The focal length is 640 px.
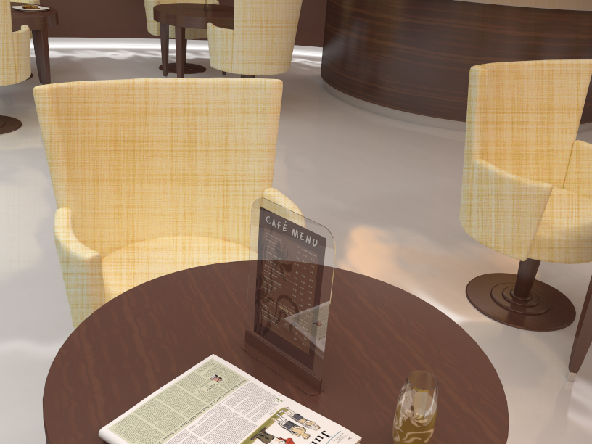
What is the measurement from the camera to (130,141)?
2.04 metres

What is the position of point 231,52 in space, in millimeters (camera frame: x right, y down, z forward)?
(-496, -1295, 4950)

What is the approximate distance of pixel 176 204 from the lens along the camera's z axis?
2.18 meters

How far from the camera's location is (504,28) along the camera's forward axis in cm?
488

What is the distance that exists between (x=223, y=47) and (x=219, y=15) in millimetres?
664

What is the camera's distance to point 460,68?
5058 millimetres

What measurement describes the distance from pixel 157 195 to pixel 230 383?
1109 millimetres

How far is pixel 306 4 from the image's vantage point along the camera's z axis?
296 inches

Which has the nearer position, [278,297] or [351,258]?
[278,297]

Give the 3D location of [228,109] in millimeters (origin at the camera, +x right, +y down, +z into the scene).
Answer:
(-218, -363, 2080)

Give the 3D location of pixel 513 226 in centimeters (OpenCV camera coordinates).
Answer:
(82, 2, 244)

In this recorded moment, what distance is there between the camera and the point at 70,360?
48.5 inches

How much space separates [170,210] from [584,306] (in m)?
1.49

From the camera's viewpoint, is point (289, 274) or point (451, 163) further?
point (451, 163)

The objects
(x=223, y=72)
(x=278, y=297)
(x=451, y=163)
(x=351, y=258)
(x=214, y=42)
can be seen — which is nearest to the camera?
(x=278, y=297)

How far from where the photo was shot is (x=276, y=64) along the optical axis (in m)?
5.06

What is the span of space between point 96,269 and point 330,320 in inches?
24.8

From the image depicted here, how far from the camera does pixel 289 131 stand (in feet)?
16.2

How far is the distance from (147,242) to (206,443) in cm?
121

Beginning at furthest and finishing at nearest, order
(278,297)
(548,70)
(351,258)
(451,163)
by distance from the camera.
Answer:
(451,163), (351,258), (548,70), (278,297)

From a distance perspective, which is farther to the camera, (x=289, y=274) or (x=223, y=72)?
(x=223, y=72)

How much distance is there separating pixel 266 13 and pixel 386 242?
2315 millimetres

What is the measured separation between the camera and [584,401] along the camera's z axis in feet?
7.49
